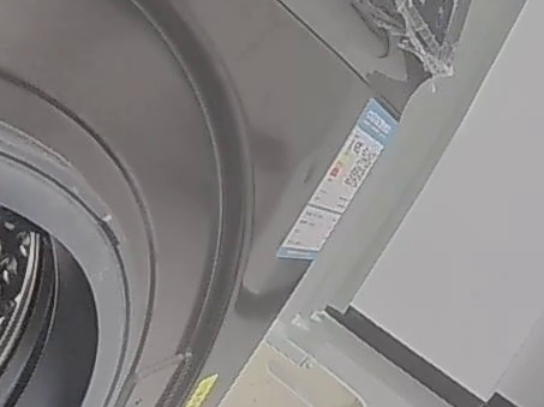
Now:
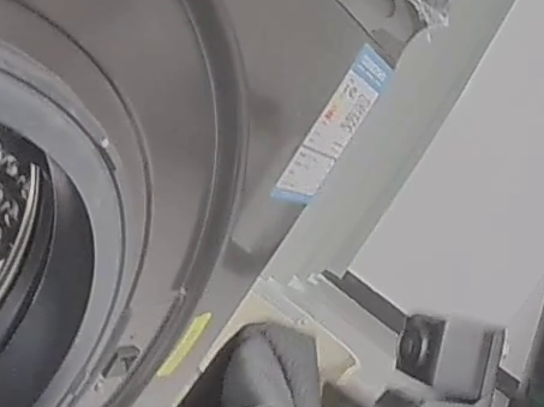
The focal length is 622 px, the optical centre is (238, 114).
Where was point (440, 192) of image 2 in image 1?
[441, 225]
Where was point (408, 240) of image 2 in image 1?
[413, 273]
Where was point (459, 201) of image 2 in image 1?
[461, 233]
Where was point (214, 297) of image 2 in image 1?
[220, 358]
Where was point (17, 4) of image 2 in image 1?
[13, 81]
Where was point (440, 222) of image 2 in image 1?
[442, 255]
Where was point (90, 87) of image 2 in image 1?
[90, 160]
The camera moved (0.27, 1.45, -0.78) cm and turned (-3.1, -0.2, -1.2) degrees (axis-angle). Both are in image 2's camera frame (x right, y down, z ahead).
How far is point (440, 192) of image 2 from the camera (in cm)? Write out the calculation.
Same point in image 1: (441, 225)
Lens distortion: too large to triangulate
Depth by eye ≈ 239.7 cm
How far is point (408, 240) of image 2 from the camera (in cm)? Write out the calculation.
Same point in image 1: (413, 273)
Lens distortion: too large to triangulate
Depth by eye ≈ 242.2 cm
